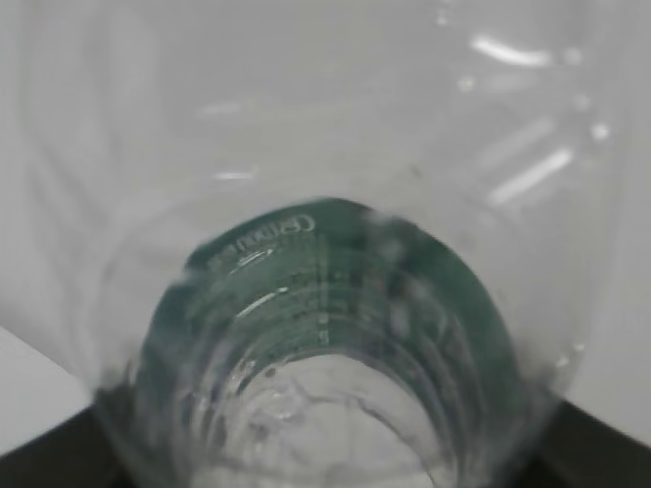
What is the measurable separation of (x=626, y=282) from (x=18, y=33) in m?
0.483

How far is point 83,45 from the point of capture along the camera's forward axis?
379mm

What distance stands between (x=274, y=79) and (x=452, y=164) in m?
0.149

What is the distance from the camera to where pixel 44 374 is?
15.77 inches

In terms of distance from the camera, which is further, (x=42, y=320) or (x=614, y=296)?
(x=42, y=320)

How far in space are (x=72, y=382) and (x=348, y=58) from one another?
34.0 centimetres

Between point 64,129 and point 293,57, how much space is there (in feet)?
0.609

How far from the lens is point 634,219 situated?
0.356 m

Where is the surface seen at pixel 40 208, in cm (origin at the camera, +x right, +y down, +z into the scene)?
(-23.2, -1.3, 40.5)

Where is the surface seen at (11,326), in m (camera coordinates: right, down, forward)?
(-0.271, 0.087, 0.431)

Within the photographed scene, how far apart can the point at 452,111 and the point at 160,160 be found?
225 millimetres

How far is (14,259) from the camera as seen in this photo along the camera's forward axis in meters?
0.418

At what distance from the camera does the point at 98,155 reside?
1.262 ft

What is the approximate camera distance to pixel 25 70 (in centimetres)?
38.6

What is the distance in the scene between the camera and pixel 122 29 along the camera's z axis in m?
0.375

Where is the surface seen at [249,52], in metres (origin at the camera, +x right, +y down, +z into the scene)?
(-0.059, -0.130, 0.377)

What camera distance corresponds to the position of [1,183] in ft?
1.327

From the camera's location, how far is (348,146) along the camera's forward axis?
37.6 cm
